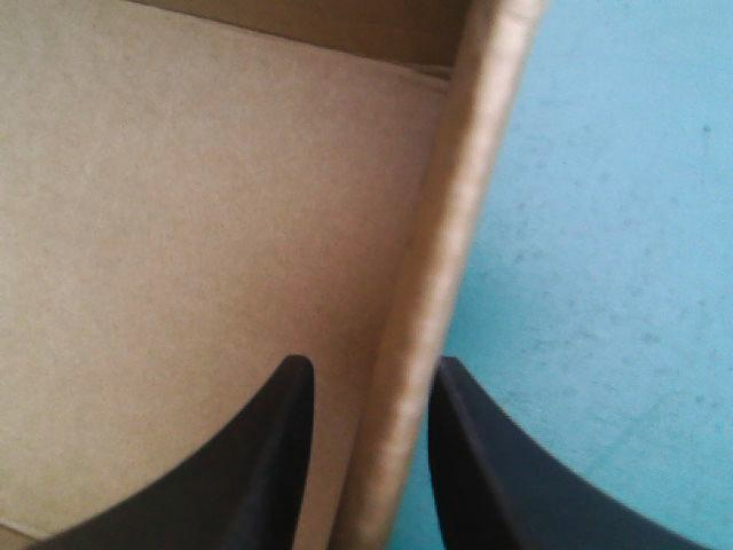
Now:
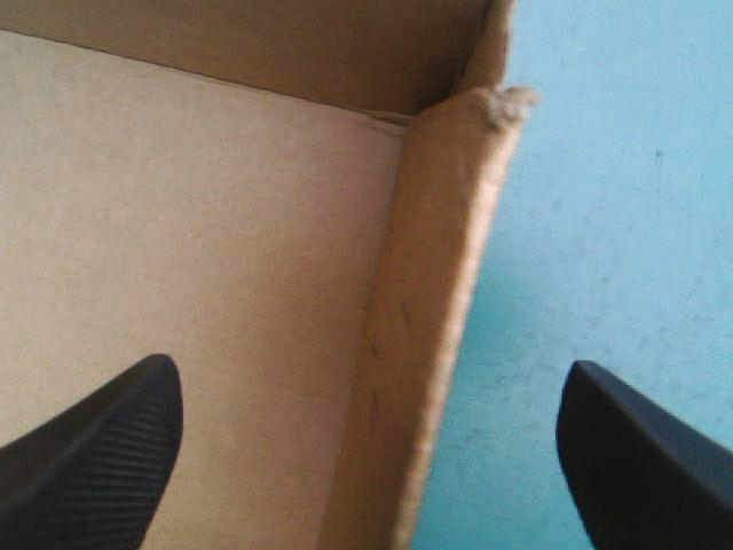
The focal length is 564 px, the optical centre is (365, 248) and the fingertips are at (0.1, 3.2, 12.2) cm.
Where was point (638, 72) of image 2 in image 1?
[690, 48]
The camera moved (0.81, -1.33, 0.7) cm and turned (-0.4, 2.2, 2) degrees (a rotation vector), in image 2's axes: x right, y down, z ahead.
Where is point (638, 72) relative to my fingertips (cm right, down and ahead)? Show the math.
Same point in image 1: (690, 48)
Lens distortion: small
With the camera's turn undone = (690, 48) rotated by (0.4, -2.2, -2) degrees = (656, 37)
Shift in y = 37 - 72 = -35 px
Pixels from centre = 37 - 248 = -211 px
Depth = (focal length * move down - pixels from centre * move ahead) / shift = (564 * (-1.33) - (-211) * 0.7) / (-35) = (-750.12 - (-147.7)) / (-35) = -602.42 / (-35) = 17.2 cm
Right of the camera = (x - centre x) * depth / focal length = (638 - 365) * 17.2 / 564 = 8.3 cm
Down from the camera = (y - centre y) * depth / focal length = (72 - 248) * 17.2 / 564 = -5.4 cm
From the fingertips = (right, down, depth) - fingertips = (8.3, -5.4, 17.2) - (0.1, 3.2, 12.2) = (8.2, -8.6, 5.0) cm
Between the fingers? no
